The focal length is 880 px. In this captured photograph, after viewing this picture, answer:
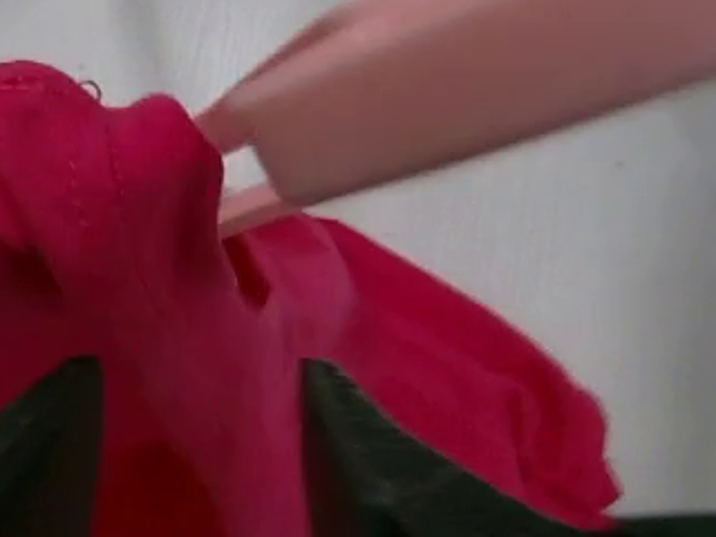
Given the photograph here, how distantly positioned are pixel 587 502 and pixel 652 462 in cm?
4.4

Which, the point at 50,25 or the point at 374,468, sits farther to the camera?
the point at 50,25

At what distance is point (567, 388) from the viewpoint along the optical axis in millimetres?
442

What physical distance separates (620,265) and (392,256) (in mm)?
116

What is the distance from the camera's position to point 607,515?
0.433m

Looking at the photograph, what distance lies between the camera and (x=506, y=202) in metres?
0.475

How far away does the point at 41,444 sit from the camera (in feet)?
0.327

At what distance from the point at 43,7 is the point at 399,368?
0.295 metres

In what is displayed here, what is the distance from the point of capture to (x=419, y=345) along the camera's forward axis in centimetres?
44.2

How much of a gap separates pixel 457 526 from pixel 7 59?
488 millimetres

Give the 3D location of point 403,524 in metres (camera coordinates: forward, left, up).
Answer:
(0.079, -0.004, -0.023)

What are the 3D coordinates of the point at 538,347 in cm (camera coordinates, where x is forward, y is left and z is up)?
(45.1, -8.8, -4.0)

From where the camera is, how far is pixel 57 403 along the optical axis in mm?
113

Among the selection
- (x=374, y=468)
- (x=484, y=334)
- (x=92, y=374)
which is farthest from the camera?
(x=484, y=334)

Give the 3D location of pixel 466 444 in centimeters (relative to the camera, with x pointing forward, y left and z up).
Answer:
(42.3, -5.0, -8.3)

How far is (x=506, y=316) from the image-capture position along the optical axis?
463 mm

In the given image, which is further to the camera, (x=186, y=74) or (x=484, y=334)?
(x=186, y=74)

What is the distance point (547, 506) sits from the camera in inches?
16.55

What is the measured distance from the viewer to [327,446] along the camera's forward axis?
0.106 meters

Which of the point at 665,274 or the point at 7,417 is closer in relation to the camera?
the point at 7,417

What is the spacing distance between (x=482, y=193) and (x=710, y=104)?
12.6cm

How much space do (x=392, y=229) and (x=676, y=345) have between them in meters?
0.152

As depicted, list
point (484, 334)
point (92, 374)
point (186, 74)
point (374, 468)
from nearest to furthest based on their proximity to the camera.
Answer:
point (374, 468)
point (92, 374)
point (484, 334)
point (186, 74)
